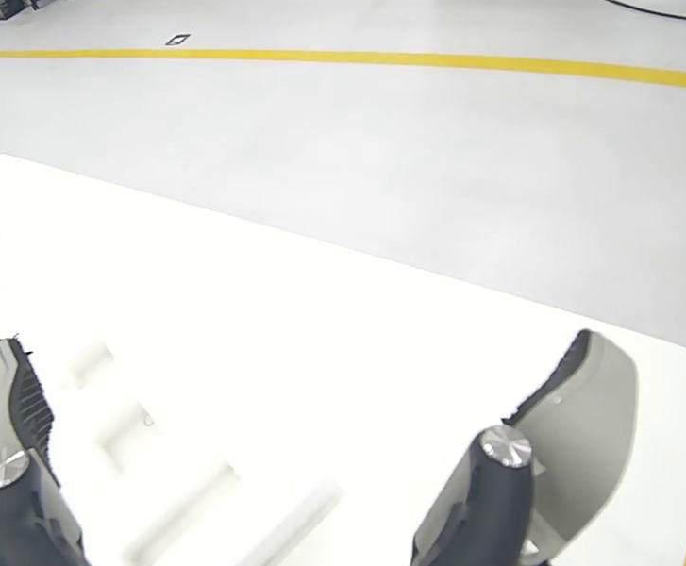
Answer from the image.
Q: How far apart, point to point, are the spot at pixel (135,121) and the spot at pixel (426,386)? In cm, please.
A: About 211.8 centimetres.
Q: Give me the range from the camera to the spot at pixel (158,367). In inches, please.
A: 14.6 inches.
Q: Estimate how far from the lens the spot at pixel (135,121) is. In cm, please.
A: The depth is 200.9 centimetres.
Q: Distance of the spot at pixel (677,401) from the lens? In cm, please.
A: Somewhere near 34.0 centimetres.
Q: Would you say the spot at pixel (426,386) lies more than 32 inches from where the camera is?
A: no
